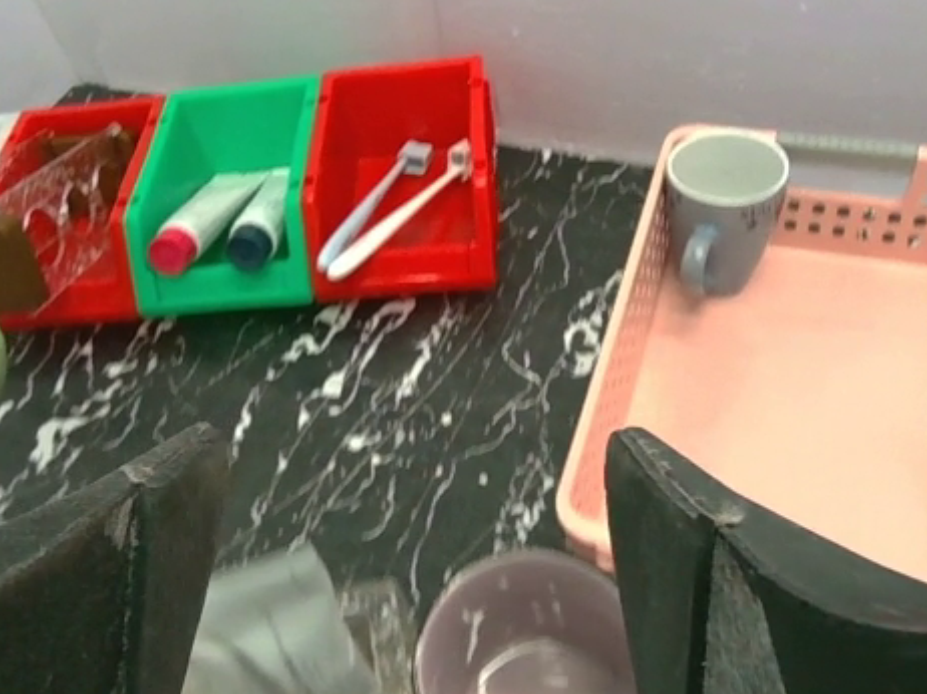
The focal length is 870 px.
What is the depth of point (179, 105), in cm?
65.0
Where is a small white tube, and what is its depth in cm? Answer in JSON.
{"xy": [197, 223], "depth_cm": 59.2}
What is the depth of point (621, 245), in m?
0.60
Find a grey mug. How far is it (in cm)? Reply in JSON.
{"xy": [729, 165], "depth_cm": 51.5}
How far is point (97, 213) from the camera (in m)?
0.62
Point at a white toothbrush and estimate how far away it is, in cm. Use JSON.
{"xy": [358, 255], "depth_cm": 54.8}
